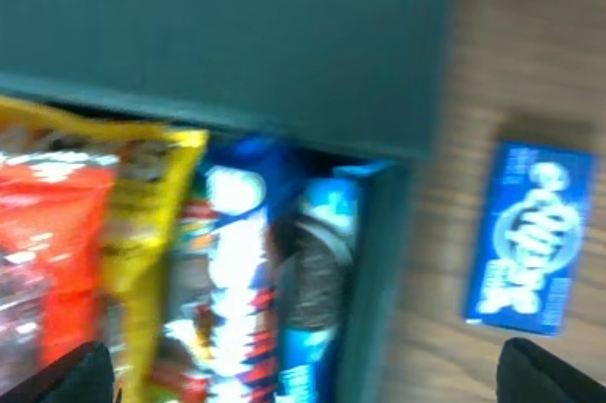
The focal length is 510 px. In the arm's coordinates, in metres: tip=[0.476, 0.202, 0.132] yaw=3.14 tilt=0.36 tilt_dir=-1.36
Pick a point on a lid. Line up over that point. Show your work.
Lid: at (238, 22)
Where the gripper would land: (319, 266)
Offset right in the picture ≈ -0.025 m
Offset up in the picture ≈ 0.084 m
Picture right, in the arm's axes = (cos(yaw), sin(yaw)) = (cos(3.14), sin(3.14)) = (-1.000, 0.002)
Picture up, in the arm's axes = (-sin(yaw), cos(yaw)) = (-0.002, -1.000)
Move = offset right × picture right + offset up × picture up = -0.025 × (-1.000, 0.002) + 0.084 × (-0.002, -1.000) = (0.025, -0.084) m
Goal = tip + move = (0.476, 0.202) + (0.025, -0.084) = (0.501, 0.118) m
Distance to move = √(0.025² + (-0.084)²) = 0.088 m
Lined up before moving (within 0.02 m)? 0.088 ≥ 0.02, so no
